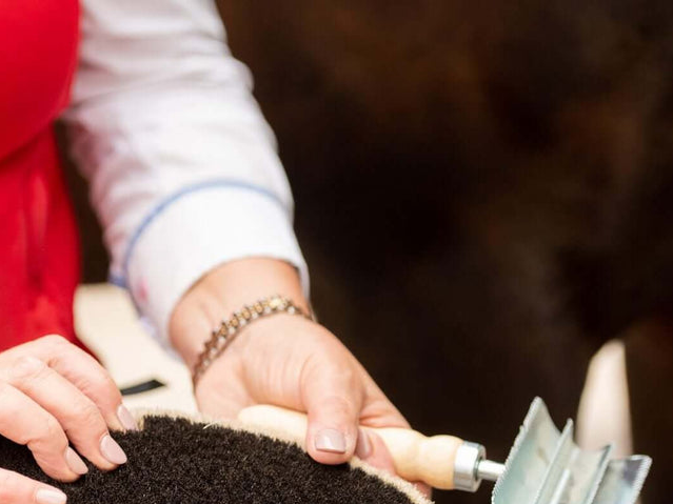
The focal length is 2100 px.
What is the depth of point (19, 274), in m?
0.956
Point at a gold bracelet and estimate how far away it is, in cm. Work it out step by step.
Pixel: (238, 323)
Edge pixels: (192, 368), (289, 299)
Size in the image = √((289 - 192)² + (368 - 299)²) = 119 px
True size ≈ 5.6 cm
Distance = focal length · true size / size in the image = 2100 · 5.6 / 119 = 98.8 cm
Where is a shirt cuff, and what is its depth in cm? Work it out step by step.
Pixel: (202, 244)
Edge pixels: (118, 285), (281, 203)
Size in the image = √((281 - 118)² + (285 - 203)²) = 182 px
True size ≈ 8.8 cm
Distance = focal length · true size / size in the image = 2100 · 8.8 / 182 = 101.5 cm
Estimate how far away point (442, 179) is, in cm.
117.0
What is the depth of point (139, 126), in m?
1.017
